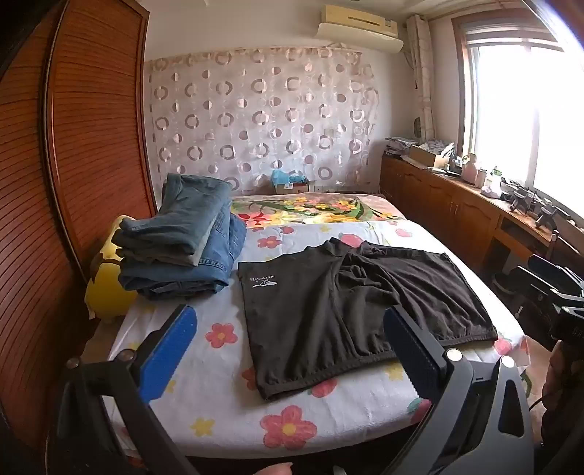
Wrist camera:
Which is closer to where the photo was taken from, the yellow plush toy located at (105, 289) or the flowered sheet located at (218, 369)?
The flowered sheet.

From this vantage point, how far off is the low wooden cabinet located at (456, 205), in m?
About 1.233 m.

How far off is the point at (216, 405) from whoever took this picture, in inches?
About 7.2 in.

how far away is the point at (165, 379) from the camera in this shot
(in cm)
About 6.8 cm.

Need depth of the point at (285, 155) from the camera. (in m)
About 2.032 m.

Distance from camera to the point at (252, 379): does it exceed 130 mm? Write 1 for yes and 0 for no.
1

